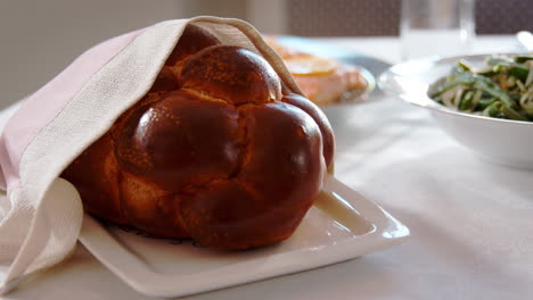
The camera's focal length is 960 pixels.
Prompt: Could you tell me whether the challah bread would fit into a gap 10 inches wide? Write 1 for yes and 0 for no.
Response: 1

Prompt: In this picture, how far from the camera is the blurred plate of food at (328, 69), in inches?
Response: roughly 41.7 inches

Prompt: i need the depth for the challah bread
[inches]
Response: roughly 26.8 inches

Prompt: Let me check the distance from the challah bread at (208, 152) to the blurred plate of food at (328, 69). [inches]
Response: roughly 15.9 inches

